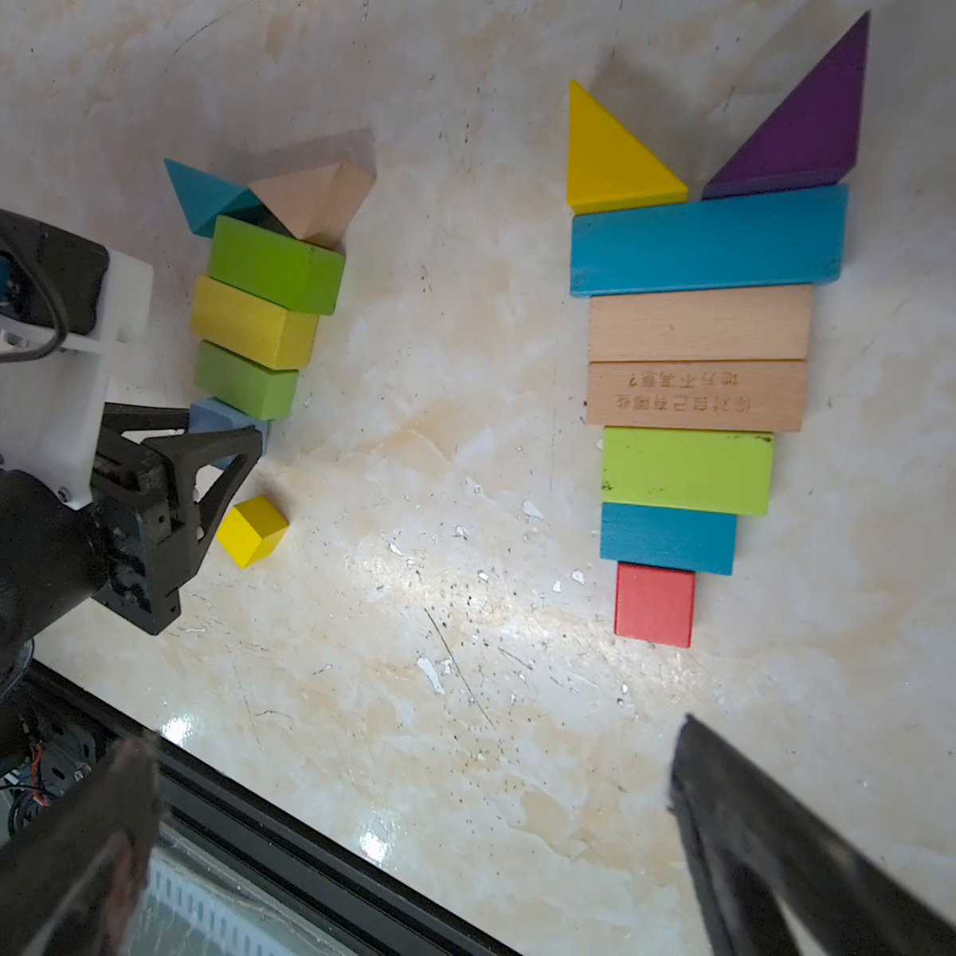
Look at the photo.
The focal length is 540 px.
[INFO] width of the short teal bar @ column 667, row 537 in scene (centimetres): 2.3
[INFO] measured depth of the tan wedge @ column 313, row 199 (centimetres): 25.1
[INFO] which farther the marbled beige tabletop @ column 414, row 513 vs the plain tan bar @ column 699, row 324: marbled beige tabletop
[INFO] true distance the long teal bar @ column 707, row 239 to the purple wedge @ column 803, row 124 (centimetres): 4.0
